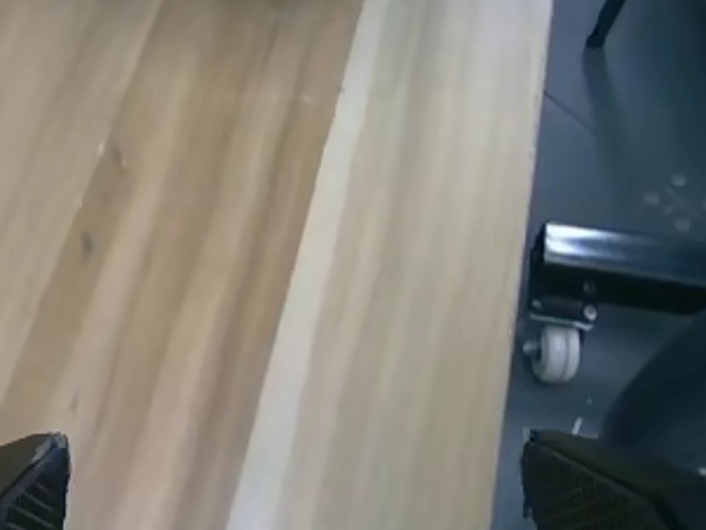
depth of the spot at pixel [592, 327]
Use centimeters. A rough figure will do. The depth is 96 centimeters.
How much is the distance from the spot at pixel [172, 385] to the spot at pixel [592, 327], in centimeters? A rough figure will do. The distance is about 80 centimeters.
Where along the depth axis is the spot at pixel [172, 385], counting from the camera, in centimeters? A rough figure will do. The depth is 20 centimeters.
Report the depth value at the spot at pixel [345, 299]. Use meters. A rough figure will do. The depth is 0.22 meters.
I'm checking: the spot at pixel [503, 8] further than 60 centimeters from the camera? no
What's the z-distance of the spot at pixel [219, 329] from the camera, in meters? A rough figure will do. Around 0.21 meters.
